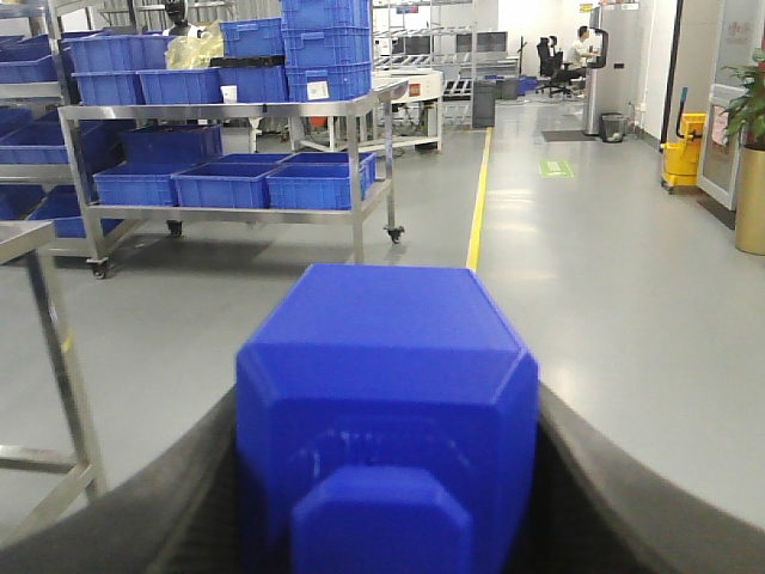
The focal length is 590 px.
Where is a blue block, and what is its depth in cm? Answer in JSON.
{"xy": [380, 365], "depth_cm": 8.4}
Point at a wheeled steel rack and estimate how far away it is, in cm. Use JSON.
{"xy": [354, 108], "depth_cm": 248.7}
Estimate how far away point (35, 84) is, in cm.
289.0
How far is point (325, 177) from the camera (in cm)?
270.8
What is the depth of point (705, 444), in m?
1.71
